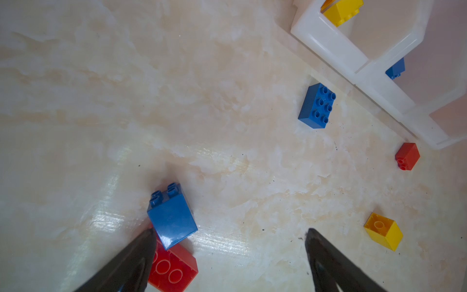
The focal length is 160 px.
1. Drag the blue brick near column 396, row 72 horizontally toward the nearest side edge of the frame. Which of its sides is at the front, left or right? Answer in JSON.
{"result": "right"}
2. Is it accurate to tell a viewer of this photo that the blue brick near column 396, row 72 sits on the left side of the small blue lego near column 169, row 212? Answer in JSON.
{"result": "no"}
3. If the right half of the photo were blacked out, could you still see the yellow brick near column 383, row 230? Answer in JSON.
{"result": "no"}
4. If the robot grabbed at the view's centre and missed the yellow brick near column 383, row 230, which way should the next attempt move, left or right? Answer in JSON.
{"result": "right"}
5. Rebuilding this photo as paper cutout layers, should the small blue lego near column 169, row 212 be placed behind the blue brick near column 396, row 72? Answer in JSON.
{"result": "no"}
